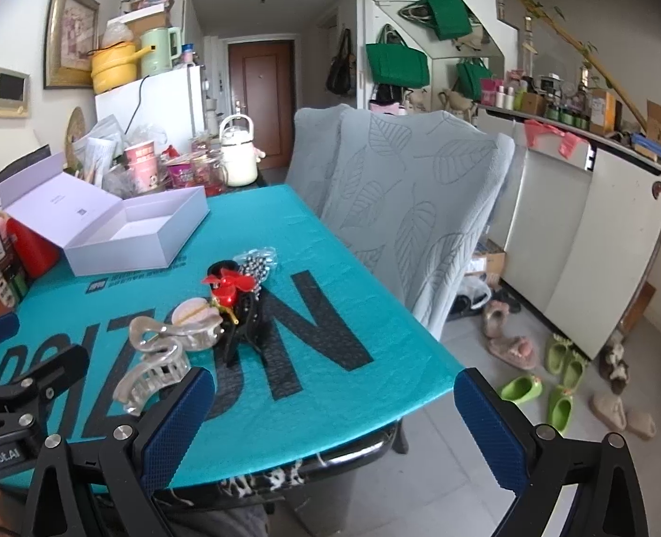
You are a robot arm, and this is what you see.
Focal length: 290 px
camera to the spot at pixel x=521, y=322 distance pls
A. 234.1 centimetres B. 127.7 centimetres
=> B.
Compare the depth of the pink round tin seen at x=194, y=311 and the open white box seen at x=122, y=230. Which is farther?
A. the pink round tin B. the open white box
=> B.
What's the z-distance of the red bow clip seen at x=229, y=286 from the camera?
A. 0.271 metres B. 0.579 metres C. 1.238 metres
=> A.
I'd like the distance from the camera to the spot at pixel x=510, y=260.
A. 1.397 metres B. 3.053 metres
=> A.
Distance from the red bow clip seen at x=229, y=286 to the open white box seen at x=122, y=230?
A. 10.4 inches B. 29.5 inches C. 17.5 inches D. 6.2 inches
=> C.
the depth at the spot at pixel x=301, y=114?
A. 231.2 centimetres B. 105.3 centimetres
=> B.
